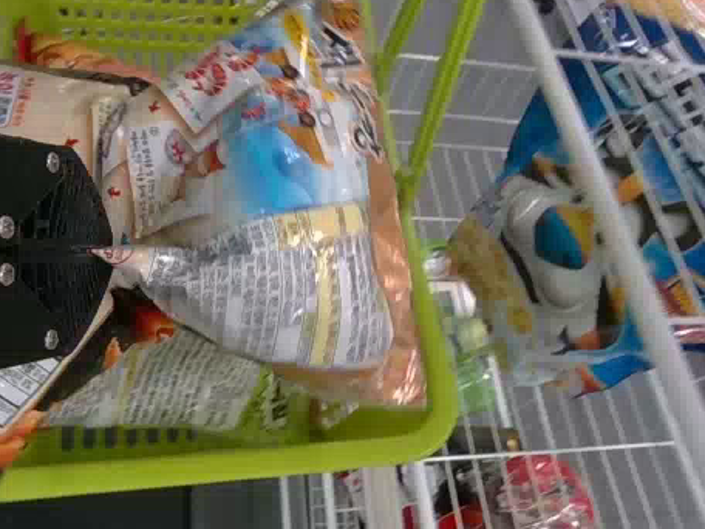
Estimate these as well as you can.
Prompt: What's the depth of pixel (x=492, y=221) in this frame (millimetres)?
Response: It's about 544 mm away.

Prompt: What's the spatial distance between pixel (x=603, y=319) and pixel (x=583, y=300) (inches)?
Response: Roughly 0.8 in.

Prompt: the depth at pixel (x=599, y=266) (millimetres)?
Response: Around 461 mm.

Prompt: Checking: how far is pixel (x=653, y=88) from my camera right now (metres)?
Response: Depth: 0.435 m.

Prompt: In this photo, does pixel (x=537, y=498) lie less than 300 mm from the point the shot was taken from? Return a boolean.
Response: False

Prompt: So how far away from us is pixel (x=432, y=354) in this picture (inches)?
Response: 11.4 in, roughly.

